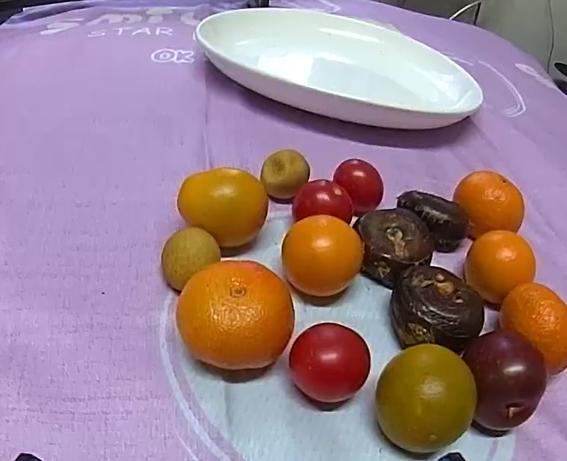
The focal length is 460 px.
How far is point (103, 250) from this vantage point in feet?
0.69

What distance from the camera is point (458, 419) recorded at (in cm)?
14.2

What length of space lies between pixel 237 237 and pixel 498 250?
128 millimetres

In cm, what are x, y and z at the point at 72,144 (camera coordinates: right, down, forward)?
(-13.1, -6.0, 27.0)

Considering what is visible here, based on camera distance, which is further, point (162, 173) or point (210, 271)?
point (162, 173)

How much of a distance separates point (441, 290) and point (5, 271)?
0.646 feet

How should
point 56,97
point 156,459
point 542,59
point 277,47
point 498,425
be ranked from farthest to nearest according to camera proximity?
point 542,59 → point 277,47 → point 56,97 → point 498,425 → point 156,459

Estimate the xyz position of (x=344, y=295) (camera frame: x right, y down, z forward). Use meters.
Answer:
(0.028, 0.029, 0.212)

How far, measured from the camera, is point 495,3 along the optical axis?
1.12 meters

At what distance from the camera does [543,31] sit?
45.99 inches

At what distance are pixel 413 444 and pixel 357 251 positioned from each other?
0.283 feet

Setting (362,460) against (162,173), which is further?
(162,173)

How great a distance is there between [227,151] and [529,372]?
0.681 ft

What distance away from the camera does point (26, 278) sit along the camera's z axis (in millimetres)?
186

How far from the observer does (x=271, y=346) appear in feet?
0.52

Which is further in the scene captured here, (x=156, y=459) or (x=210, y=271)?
(x=210, y=271)

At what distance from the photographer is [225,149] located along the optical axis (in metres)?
0.29

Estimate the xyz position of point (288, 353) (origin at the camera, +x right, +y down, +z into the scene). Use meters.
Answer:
(0.002, 0.049, 0.179)

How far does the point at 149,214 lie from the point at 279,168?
71mm

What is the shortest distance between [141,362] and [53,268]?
0.07m

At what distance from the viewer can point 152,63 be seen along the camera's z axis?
0.38 meters

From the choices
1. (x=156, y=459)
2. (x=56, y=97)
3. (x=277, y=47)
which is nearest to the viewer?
(x=156, y=459)

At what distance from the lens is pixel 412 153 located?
32.9cm
